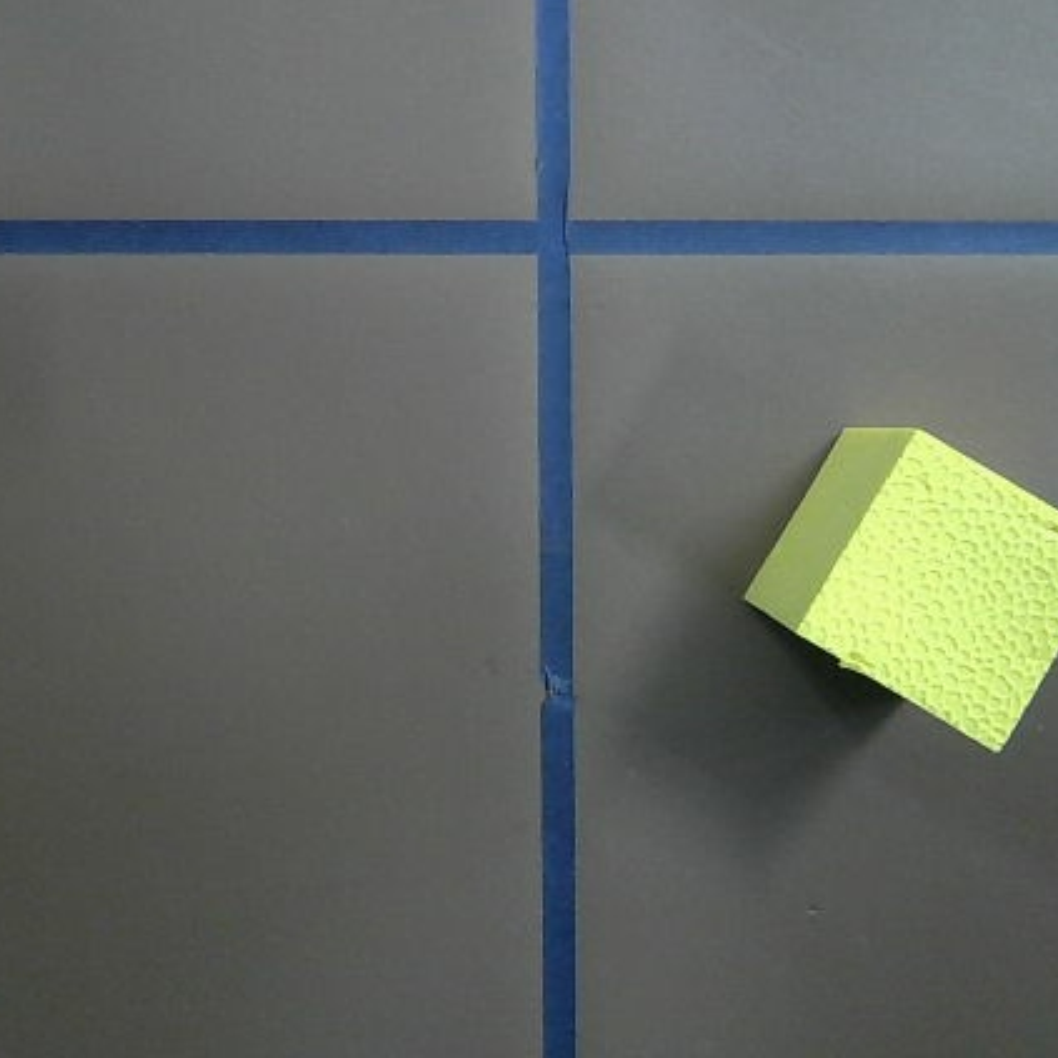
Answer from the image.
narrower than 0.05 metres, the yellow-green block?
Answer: No.
